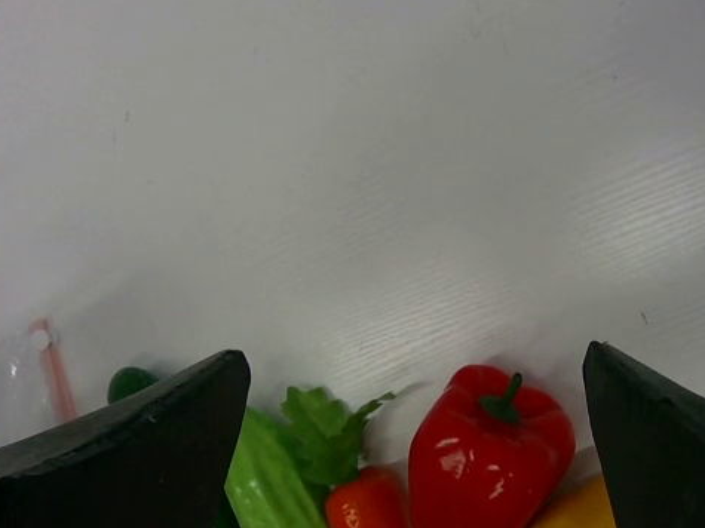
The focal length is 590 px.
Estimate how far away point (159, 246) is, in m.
0.398
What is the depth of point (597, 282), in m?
0.312
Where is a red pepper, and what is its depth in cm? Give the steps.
Location: (493, 447)
Edges: (422, 423), (539, 506)
Size in the image = √((539 − 422)² + (506 − 423)²) = 143 px
True size ≈ 6.6 cm
Depth = focal length × true size ÷ size in the image = 590 × 6.6 ÷ 143 = 27.2 cm
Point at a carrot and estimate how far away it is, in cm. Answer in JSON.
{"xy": [367, 516], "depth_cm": 31.6}
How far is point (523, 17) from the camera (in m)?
0.326
